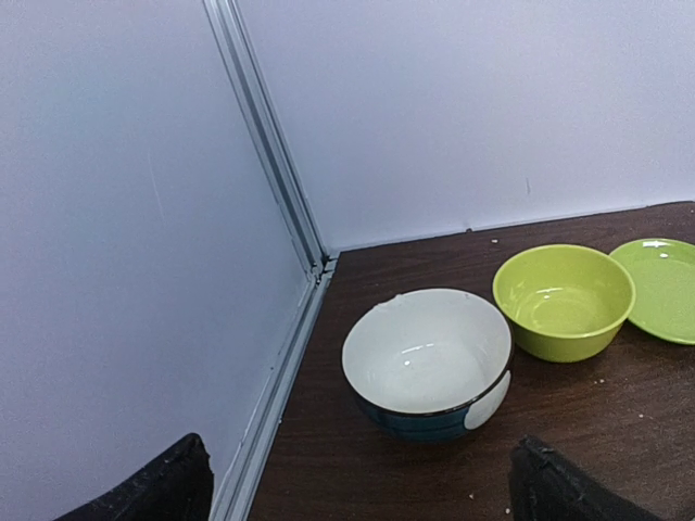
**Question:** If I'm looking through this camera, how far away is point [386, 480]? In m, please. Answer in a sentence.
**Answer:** Measured from the camera, point [386, 480] is 0.215 m away.

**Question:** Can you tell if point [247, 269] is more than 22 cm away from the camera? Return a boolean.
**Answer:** true

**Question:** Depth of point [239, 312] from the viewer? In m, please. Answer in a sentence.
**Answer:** The depth of point [239, 312] is 0.358 m.

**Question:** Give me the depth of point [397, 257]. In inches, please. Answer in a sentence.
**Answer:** The camera is separated from point [397, 257] by 17.6 in.

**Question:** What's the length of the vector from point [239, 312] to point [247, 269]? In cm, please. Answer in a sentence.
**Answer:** The 3D distance between point [239, 312] and point [247, 269] comes to 5.0 cm.

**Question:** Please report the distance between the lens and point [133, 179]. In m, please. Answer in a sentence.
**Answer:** In this image, the depth of point [133, 179] is roughly 0.241 m.

